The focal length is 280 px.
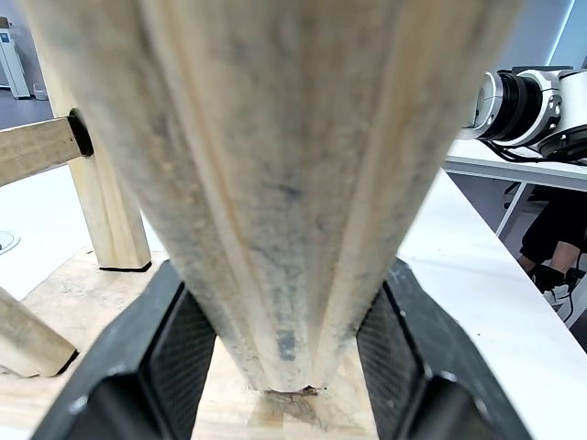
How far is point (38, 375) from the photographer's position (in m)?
0.165

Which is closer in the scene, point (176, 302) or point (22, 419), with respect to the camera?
point (176, 302)

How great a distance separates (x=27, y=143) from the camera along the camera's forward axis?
15.7cm

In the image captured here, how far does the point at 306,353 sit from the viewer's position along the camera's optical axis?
8.4 cm

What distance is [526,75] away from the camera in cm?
27.3

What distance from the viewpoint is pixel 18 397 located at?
0.153 meters

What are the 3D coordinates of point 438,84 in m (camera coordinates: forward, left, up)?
(0.035, -0.018, 0.019)

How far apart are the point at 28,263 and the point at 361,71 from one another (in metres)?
0.350

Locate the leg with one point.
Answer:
[275,182]

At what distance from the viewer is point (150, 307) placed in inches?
2.35

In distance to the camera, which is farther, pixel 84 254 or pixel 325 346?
pixel 84 254

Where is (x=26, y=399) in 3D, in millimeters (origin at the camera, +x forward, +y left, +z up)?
(153, 151, -93)

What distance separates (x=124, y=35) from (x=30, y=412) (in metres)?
0.207

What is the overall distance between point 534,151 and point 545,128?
0.052 m

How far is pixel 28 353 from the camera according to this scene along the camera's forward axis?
0.510 feet

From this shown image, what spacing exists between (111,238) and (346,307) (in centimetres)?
24.0

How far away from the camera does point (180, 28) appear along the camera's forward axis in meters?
0.031
